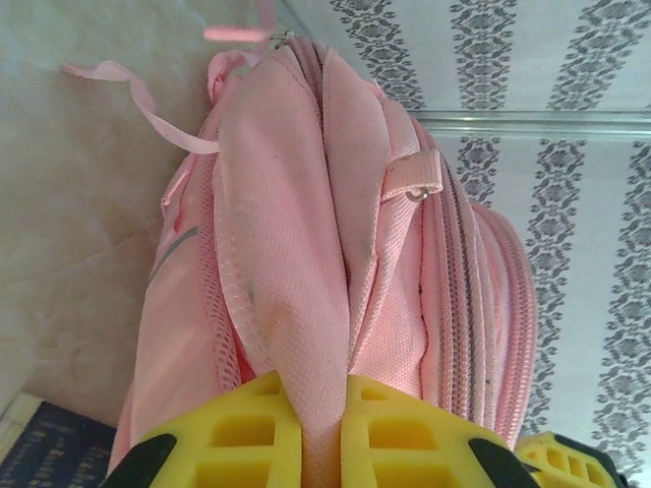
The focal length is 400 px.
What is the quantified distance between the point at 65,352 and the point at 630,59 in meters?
0.678

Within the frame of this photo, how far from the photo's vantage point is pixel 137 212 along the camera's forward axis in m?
0.297

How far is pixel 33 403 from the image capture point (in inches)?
9.01

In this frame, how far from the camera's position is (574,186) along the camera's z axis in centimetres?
67.6

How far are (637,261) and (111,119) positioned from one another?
75.7 centimetres

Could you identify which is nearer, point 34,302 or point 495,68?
point 34,302

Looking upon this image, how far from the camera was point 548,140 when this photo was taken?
69.6 centimetres

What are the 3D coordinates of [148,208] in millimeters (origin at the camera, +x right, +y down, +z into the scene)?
(-130, -29, 305)

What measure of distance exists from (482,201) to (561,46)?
0.960 feet

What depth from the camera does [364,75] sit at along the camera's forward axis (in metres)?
0.645

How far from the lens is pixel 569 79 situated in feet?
1.853

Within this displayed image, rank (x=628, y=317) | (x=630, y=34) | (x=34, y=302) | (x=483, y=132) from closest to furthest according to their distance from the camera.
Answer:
(x=34, y=302), (x=630, y=34), (x=628, y=317), (x=483, y=132)

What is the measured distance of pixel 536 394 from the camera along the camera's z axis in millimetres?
679

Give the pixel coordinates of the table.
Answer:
[71,202]

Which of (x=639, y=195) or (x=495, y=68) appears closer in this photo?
(x=495, y=68)

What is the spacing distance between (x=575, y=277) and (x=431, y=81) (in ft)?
1.326

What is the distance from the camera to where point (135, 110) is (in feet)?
0.929

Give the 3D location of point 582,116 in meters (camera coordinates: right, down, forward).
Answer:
(0.437, -0.217, 0.656)

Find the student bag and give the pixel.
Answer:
(304, 254)
